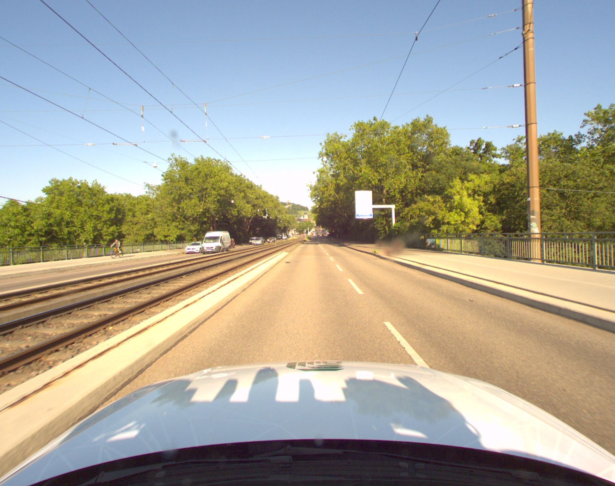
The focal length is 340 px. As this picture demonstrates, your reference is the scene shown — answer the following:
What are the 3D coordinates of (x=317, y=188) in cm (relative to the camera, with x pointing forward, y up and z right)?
(6488, 1034, 195)

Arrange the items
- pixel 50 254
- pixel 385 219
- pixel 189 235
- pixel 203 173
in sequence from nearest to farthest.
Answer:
pixel 50 254 → pixel 385 219 → pixel 203 173 → pixel 189 235

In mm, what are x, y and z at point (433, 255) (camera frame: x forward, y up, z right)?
(19942, -714, 7372)

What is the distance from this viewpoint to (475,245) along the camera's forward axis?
1910 cm

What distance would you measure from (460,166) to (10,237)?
40.2 meters

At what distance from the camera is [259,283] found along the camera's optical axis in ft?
37.5

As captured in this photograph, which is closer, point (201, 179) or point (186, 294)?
point (186, 294)

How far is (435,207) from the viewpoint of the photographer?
2656cm

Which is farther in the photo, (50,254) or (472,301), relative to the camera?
(50,254)

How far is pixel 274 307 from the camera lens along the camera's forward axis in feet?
24.5

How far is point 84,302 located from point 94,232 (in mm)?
74293

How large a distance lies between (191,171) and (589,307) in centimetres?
5705

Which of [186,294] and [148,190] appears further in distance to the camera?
[148,190]

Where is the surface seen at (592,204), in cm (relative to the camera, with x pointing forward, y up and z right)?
(1919, 214, 1614)

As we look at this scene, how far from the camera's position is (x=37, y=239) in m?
31.5

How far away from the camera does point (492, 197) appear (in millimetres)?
25952

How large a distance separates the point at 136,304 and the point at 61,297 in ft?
8.66

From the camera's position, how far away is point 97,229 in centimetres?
7142

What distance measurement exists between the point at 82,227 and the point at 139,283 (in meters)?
72.0

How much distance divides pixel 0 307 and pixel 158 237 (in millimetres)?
48016

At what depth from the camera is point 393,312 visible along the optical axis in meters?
6.82

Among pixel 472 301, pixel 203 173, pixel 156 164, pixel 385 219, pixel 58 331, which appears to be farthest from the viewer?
pixel 203 173

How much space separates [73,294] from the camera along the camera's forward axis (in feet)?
31.0
